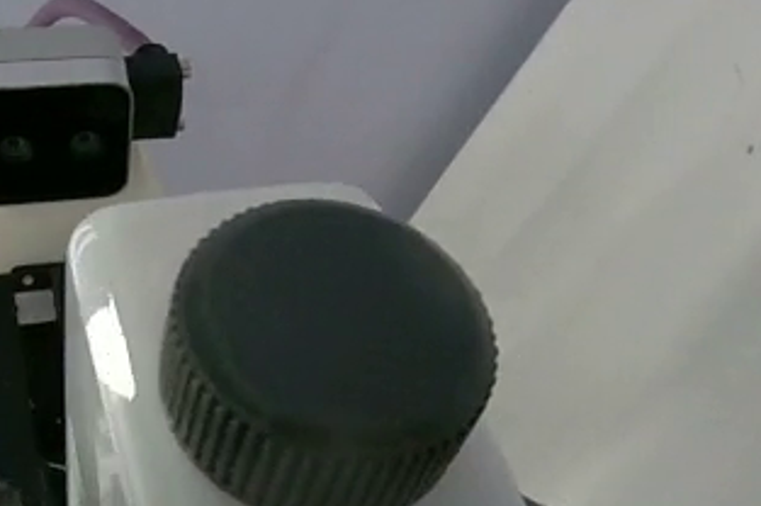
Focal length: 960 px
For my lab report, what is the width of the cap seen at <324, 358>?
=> ~3.4 centimetres
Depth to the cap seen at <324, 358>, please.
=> ~9.7 centimetres
